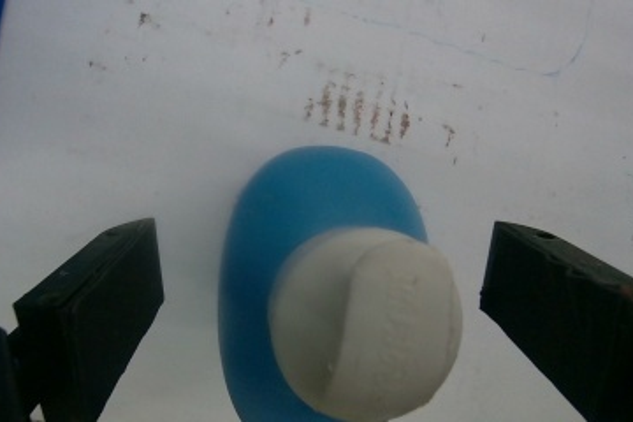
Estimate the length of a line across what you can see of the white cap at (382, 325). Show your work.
True span ≈ 3.0 cm
Opposite edges: (269, 325), (461, 325)
Span in the image = 461 − 269 = 192 px
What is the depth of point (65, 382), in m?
0.061
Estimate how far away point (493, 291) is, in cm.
9.3
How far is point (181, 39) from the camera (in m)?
0.239
